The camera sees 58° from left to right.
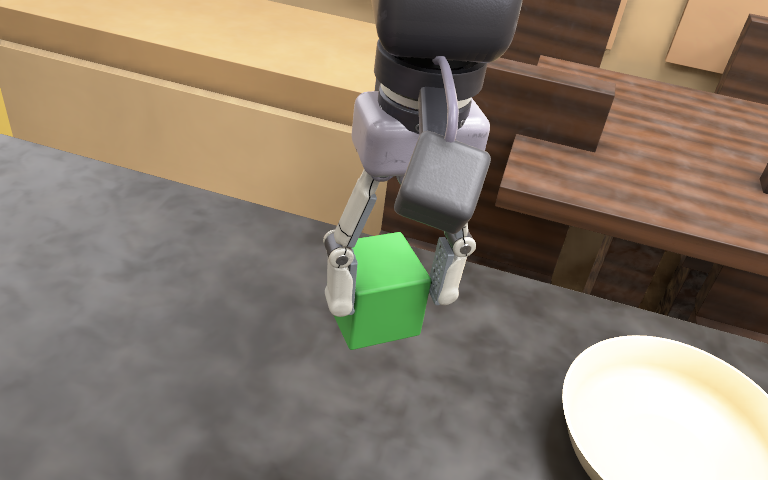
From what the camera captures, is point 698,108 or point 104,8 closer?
point 698,108

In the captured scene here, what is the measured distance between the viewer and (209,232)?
2.189 feet

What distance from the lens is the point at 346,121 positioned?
5.755 ft

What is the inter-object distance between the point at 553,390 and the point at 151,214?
41.2 centimetres

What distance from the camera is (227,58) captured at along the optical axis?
5.778ft

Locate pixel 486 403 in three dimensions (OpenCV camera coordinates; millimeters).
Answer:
(80, 128, 541)

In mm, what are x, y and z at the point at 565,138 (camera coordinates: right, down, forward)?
(315, -176, 1198)

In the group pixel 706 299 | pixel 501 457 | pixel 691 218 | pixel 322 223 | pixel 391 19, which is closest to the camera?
pixel 391 19

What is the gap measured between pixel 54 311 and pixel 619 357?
0.461 m

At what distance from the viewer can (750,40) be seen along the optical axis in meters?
1.530

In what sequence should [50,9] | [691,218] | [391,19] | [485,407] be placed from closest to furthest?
1. [391,19]
2. [485,407]
3. [691,218]
4. [50,9]

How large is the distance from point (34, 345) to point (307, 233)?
0.260 metres

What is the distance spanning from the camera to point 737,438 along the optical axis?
52.3 cm

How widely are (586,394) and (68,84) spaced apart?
180.3 cm

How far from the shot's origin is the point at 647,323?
0.633 metres

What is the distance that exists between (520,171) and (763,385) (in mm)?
593

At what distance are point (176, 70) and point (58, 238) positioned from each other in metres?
1.282

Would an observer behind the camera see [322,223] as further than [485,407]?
Yes

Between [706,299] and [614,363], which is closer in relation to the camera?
[614,363]

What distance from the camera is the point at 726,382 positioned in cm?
53.9

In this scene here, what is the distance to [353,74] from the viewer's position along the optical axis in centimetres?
176.7

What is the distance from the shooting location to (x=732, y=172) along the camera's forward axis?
119.6 cm

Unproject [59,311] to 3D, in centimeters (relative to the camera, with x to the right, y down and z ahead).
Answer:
(-26.7, 5.9, 56.8)
